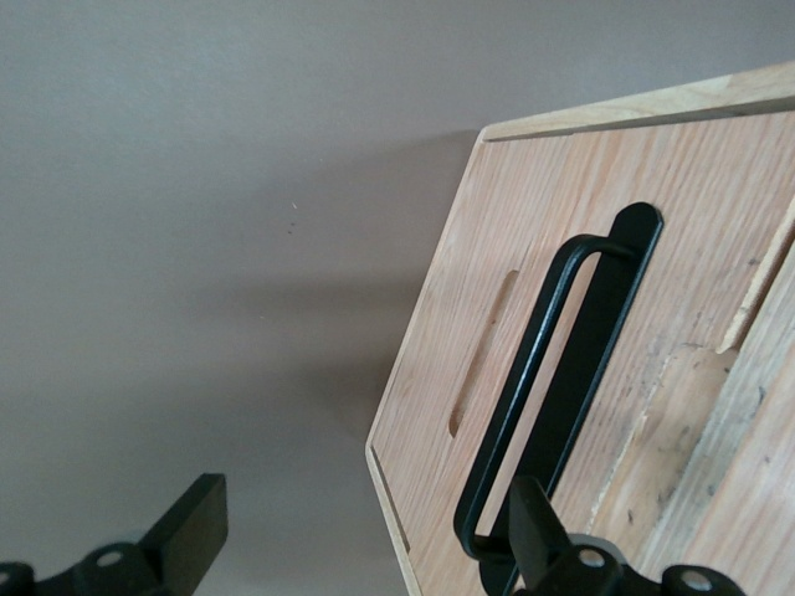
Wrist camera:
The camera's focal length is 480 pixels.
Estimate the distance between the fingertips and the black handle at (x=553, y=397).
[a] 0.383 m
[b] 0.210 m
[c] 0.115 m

c

